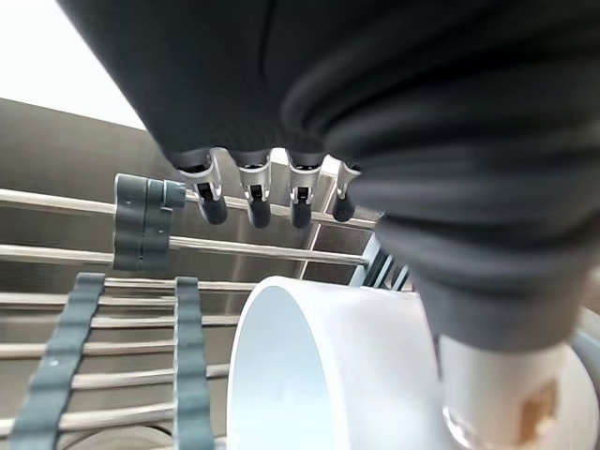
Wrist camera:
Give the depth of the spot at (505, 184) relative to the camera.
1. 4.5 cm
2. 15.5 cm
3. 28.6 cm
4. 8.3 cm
1. 4.5 cm
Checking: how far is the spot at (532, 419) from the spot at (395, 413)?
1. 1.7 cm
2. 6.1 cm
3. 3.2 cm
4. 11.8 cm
3. 3.2 cm
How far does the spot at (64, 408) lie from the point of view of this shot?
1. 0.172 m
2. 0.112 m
2. 0.112 m
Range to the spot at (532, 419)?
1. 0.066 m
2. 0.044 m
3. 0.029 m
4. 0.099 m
1. 0.066 m
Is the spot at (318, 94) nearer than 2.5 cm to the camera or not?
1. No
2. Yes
1. No
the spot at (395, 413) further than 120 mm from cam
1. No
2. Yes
1. No
